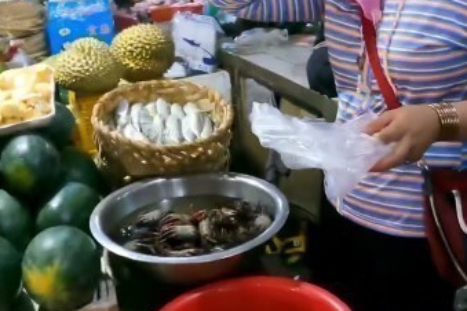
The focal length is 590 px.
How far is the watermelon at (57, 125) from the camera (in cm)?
285.0
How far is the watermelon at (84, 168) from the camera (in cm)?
270.8
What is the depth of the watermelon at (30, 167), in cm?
246.9
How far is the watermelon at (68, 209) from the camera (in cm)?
234.6
